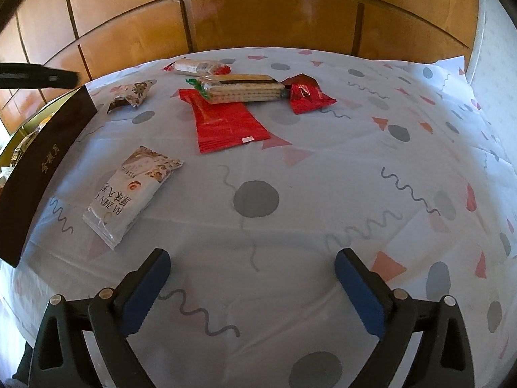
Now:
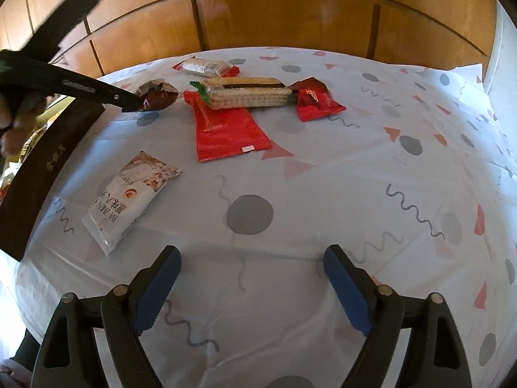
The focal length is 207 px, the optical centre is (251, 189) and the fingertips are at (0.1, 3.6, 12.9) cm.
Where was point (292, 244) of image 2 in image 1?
[300, 224]
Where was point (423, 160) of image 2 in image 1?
[412, 145]
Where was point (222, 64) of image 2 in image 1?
[213, 63]
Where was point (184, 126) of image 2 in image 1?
[181, 121]
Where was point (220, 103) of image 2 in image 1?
[218, 98]
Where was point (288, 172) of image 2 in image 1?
[288, 159]
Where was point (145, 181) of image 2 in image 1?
[148, 173]
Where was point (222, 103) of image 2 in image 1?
[220, 98]
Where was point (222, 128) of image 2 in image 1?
[220, 121]
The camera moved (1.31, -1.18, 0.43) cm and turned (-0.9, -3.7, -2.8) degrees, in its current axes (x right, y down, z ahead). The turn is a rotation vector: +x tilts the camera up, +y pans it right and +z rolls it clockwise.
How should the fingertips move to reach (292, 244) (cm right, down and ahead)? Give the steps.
In image 1: (300, 224)
Lens distortion: small
Corrected for the turn = (300, 224) rotated by (0.9, 3.7, 2.8) degrees = (312, 224)
Parallax in x = 312 - 292 = 20 px
Pixels from centre = 312 - 251 = 61 px
Depth = (focal length * move right - pixels from centre * move ahead) / parallax = (207 * 1.31 - 61 * 0.43) / 20 = (271.17 - 26.23) / 20 = 244.94 / 20 = 12.2 cm
Right of the camera: about 2.5 cm
Down from the camera: about 3.4 cm
Offset = (right, down, depth) - fingertips = (2.5, 3.4, 12.2) - (0.1, 3.6, 12.9) = (2.4, -0.2, -0.7) cm
Would the fingertips close on that exact spot? maybe
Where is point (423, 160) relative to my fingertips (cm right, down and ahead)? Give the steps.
In image 1: (412, 145)
Lens distortion: too large to triangulate
Estimated depth: about 15.6 cm
Right of the camera: about 17.7 cm
Down from the camera: about -3.0 cm
Offset = (right, down, depth) - fingertips = (17.7, -3.0, 15.6) - (0.1, 3.6, 12.9) = (17.6, -6.6, 2.7) cm
Would the fingertips close on that exact spot? no
